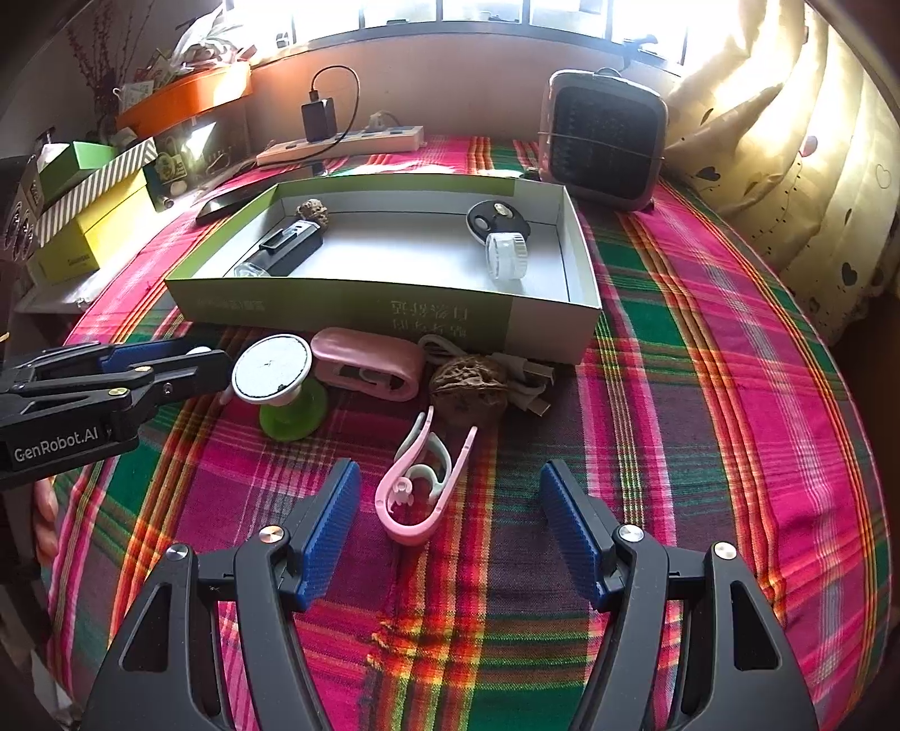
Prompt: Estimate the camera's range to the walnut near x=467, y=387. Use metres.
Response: About 0.122 metres.

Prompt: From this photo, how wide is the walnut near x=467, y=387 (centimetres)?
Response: About 2.9 centimetres.

